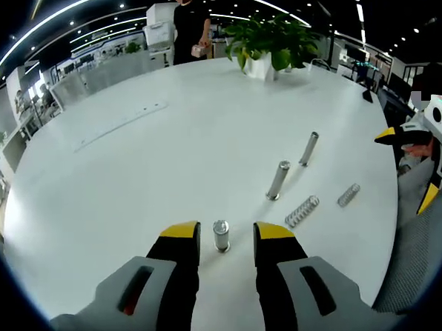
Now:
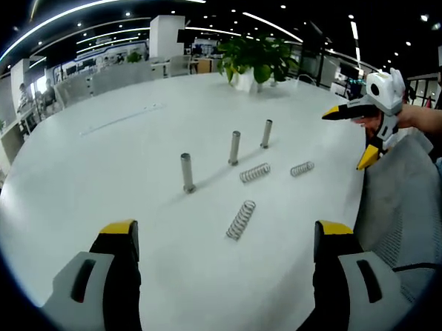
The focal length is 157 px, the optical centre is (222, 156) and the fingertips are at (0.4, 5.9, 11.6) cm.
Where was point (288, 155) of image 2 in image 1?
[332, 178]
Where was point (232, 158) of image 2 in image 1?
[272, 192]
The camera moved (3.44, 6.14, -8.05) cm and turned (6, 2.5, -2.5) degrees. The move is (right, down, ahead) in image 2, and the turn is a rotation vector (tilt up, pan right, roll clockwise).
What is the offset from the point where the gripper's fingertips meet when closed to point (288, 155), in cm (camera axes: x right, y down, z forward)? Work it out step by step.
Same point in image 1: (332, 178)
Lens distortion: significant, but it mostly cancels in the depth
With the camera's turn undone = (332, 178) rotated by (-6, -2.5, 2.5) degrees = (323, 199)
Shift in y = 199 - 155 = 44 px
Pixels from centre = 199 - 156 = 43 px
Depth = (focal length * move down - pixels from centre * move ahead) / shift = (157 * 6.14 - 43 * (-8.05)) / 44 = (963.98 - (-346.15)) / 44 = 1310.13 / 44 = 29.8 cm
Right of the camera ≈ 13.4 cm
Down from the camera ≈ 0.0 cm
Offset = (right, down, depth) - fingertips = (13.4, 0.0, 29.8) - (0.4, 5.9, 11.6) = (13.0, -5.9, 18.2) cm
Between the fingers? no
